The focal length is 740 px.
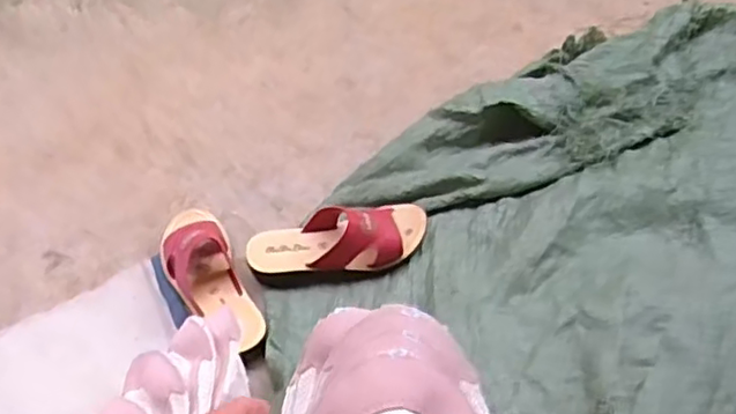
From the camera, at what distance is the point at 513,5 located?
4.051 feet

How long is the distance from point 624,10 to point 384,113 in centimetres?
44.4

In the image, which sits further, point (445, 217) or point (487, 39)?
point (487, 39)

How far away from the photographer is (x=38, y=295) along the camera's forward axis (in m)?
0.923

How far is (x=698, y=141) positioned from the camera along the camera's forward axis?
3.348 feet

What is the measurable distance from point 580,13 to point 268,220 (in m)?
0.624

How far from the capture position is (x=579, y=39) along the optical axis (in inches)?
44.48

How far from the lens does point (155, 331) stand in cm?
88.9

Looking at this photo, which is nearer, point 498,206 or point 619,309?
point 619,309

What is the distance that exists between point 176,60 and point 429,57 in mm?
404

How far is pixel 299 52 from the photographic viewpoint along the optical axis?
46.24 inches

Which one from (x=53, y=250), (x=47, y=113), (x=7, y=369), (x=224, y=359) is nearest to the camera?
(x=224, y=359)

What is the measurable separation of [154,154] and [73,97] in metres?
0.196

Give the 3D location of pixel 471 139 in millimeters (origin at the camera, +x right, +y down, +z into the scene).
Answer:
(143, -93, 1015)

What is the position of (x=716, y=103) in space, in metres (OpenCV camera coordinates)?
(0.498, -0.147, 1.054)

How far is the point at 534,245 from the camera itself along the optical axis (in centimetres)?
93.0

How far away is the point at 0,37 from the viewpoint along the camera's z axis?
124.3cm

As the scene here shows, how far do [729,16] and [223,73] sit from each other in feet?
2.583

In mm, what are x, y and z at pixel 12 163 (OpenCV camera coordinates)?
(-507, -62, 1053)

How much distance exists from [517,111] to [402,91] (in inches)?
7.56

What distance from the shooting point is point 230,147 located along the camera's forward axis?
1072 millimetres

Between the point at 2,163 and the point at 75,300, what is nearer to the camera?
the point at 75,300

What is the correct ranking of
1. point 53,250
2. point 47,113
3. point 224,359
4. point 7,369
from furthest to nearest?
point 47,113 → point 53,250 → point 7,369 → point 224,359
